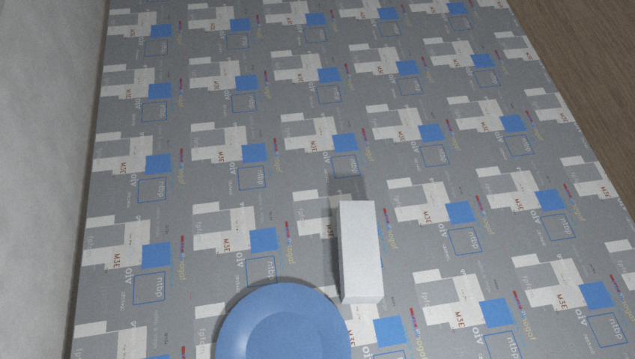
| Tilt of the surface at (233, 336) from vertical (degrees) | 78 |
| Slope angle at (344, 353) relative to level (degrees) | 12 |
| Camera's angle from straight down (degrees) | 29 |
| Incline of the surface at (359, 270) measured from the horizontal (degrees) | 0 |
